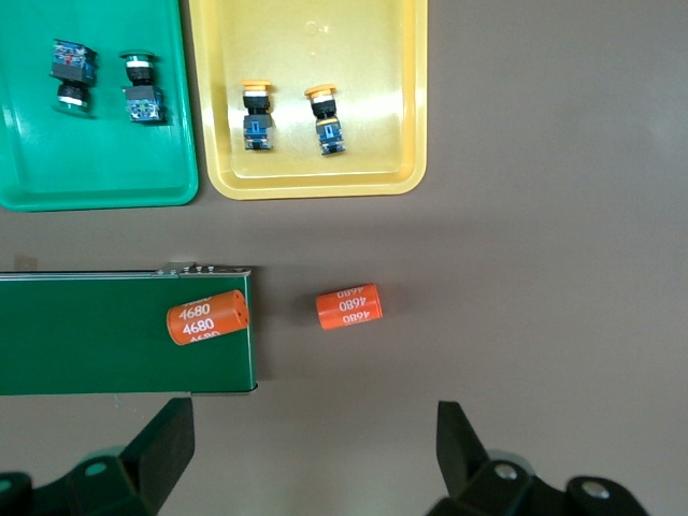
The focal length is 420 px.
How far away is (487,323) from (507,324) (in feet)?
0.096

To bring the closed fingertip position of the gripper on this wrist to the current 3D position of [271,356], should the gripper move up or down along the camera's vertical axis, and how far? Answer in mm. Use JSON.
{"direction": "down", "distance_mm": 76}

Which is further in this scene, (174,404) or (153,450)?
(174,404)

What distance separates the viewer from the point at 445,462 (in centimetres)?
13.3

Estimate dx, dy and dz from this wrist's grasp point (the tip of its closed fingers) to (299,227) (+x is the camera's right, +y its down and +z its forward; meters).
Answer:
(-0.051, -0.102, 0.380)

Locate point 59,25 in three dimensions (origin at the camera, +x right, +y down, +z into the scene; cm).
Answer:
(-33.7, -27.5, 48.4)

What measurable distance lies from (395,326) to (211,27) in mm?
436

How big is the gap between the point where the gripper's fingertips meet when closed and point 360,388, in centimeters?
45.3

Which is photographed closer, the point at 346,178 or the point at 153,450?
the point at 153,450

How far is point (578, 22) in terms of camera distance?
49.4 cm

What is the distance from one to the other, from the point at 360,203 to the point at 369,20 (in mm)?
216

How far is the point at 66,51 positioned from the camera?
0.466 meters

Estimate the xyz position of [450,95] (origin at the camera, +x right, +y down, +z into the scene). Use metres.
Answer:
(0.128, -0.202, 0.510)

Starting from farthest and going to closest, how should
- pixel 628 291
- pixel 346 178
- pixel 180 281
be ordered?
pixel 628 291
pixel 346 178
pixel 180 281

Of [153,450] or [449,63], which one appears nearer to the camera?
[153,450]

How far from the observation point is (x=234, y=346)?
0.512 meters

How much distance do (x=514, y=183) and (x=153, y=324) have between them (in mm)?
484

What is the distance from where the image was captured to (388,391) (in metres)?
0.600

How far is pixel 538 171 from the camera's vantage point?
1.749ft

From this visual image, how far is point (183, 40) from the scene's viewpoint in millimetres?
492

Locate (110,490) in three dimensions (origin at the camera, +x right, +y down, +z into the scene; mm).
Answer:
(-56, 55, 97)

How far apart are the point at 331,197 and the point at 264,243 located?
4.20 inches

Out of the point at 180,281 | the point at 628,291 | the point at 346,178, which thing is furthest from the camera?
the point at 628,291

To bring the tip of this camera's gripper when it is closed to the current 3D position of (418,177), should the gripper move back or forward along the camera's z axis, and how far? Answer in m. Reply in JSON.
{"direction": "forward", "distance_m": 0.348}

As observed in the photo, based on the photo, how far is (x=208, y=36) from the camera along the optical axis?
471 millimetres

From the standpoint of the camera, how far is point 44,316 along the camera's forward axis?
0.490 metres

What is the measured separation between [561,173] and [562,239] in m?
0.087
